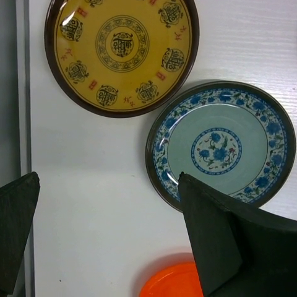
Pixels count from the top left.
[request] Looking down from my wrist, is the blue-grey plate at (221, 145) off to my left?
[A] Yes [B] No
[reply] [B]
[request] Along the approach vector, what's the offset from the TCP to the blue-grey plate at (221, 145)?
[A] 0.088 metres [B] 0.040 metres
[reply] [A]
